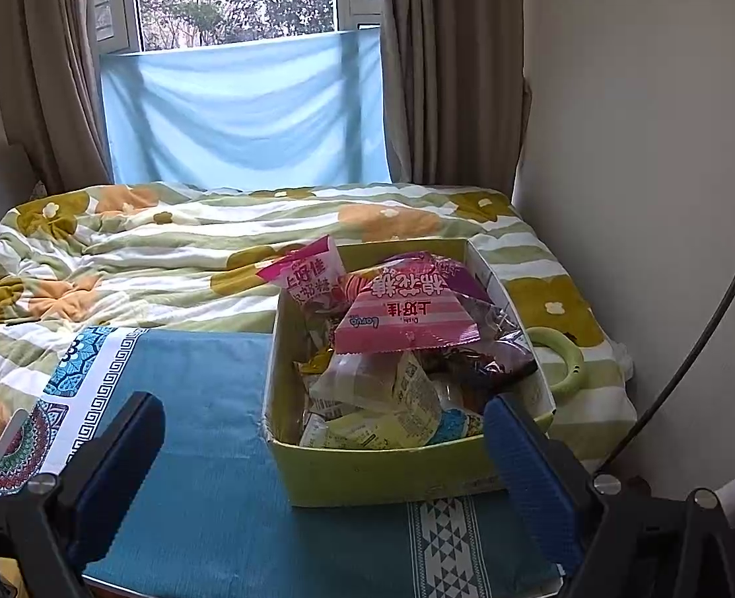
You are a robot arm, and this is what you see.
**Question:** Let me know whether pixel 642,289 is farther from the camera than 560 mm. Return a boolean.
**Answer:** true

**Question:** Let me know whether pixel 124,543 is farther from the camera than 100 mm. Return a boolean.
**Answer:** true

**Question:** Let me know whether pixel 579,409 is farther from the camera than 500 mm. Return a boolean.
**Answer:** true

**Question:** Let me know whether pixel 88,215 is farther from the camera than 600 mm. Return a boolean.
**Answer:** true

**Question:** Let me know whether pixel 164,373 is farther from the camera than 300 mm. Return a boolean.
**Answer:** true

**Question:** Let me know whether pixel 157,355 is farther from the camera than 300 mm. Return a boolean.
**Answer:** true

